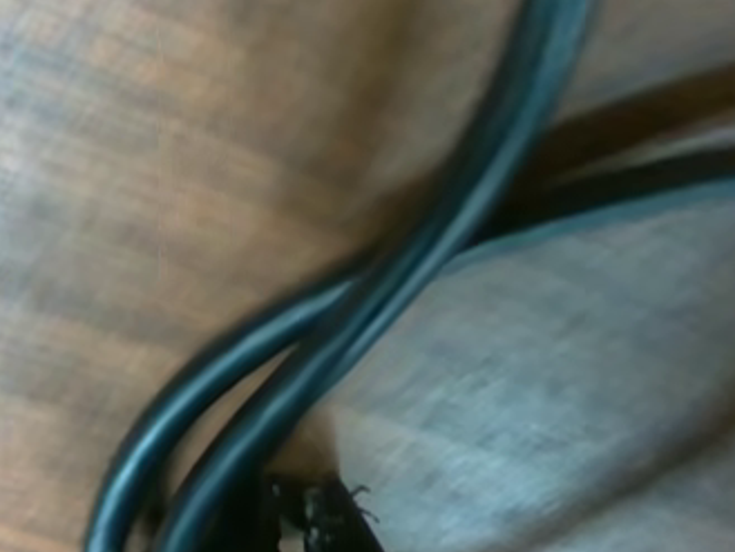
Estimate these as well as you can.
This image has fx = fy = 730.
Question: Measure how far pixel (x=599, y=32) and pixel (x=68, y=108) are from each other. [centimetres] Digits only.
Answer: 5

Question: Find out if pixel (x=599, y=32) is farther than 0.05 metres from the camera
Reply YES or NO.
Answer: YES

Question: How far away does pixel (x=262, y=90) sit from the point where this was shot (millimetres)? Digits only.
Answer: 69

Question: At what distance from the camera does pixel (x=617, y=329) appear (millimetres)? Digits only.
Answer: 90

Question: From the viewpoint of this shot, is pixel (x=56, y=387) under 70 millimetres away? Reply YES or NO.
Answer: NO

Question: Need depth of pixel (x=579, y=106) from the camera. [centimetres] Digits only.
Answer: 7

